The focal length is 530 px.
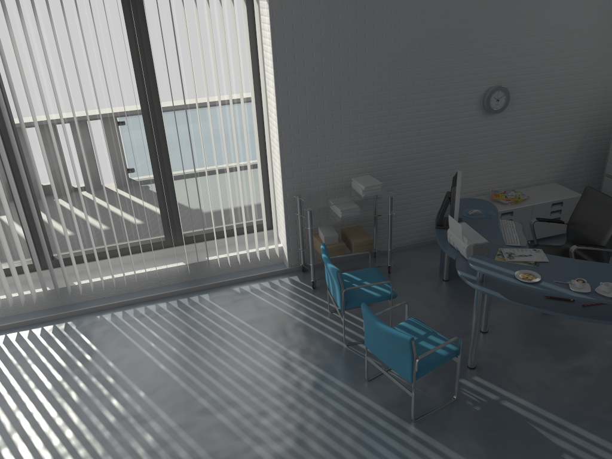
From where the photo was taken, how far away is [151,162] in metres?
5.10

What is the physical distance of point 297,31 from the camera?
453 centimetres

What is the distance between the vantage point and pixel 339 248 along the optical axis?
16.4 ft

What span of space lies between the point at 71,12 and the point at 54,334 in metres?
2.77

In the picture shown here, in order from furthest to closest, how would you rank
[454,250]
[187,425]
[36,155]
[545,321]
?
[36,155]
[545,321]
[454,250]
[187,425]

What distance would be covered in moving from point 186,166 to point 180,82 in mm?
816

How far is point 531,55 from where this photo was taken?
531 centimetres

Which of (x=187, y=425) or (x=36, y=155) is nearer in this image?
(x=187, y=425)

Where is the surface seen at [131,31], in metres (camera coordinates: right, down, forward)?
(-1.52, -1.72, 4.60)

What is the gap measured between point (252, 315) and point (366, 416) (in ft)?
5.06

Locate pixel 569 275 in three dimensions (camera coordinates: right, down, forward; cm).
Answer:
(183, 32, 368)

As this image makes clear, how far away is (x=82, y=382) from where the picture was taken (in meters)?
4.07

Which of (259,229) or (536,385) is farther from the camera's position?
(259,229)

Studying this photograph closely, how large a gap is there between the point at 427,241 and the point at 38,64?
4142 millimetres

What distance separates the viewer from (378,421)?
356 cm

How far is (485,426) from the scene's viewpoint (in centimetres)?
348

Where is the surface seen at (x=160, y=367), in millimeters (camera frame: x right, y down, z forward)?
(-1148, 1091, 4179)

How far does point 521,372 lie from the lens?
3926mm

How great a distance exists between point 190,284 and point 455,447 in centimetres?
300

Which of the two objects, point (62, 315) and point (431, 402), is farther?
point (62, 315)

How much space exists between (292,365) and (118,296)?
2.07 metres

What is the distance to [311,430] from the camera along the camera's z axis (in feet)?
11.6

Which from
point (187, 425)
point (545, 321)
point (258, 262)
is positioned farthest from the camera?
point (258, 262)
